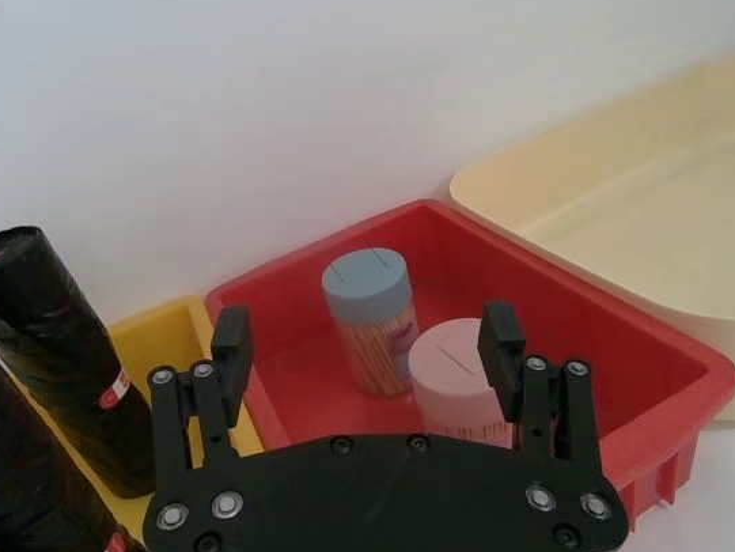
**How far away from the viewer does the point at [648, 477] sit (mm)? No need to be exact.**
roughly 243 millimetres

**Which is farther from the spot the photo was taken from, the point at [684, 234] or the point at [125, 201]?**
the point at [684, 234]

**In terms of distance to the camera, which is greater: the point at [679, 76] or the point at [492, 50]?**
the point at [679, 76]

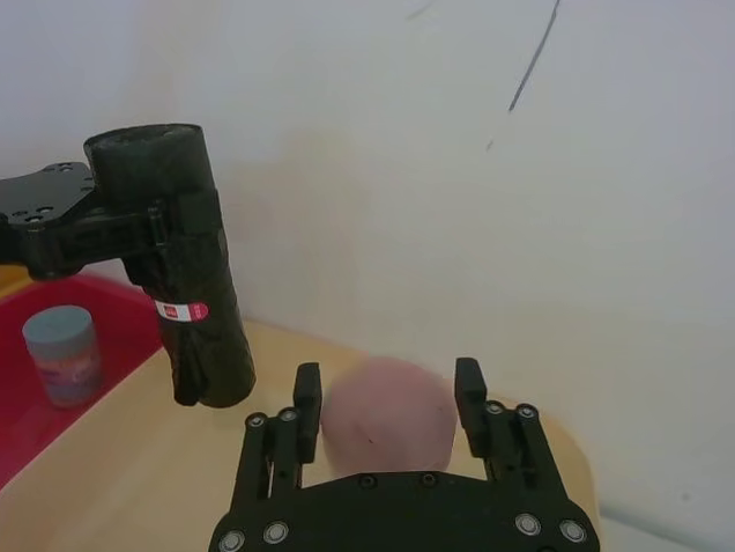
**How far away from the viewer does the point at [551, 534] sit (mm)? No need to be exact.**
roughly 96 millimetres

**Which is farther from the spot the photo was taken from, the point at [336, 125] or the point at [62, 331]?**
the point at [62, 331]

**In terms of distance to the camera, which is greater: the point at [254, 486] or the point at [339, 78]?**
the point at [339, 78]

